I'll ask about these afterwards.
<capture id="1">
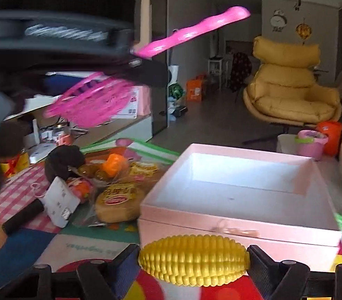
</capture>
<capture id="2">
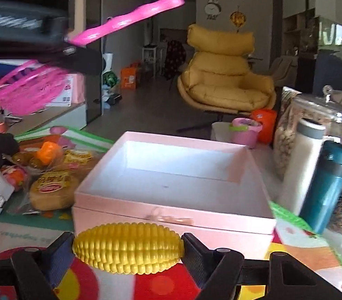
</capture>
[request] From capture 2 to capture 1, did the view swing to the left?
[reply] yes
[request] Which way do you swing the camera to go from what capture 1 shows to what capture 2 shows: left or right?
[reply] right
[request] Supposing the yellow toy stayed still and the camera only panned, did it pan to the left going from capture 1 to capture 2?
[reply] no
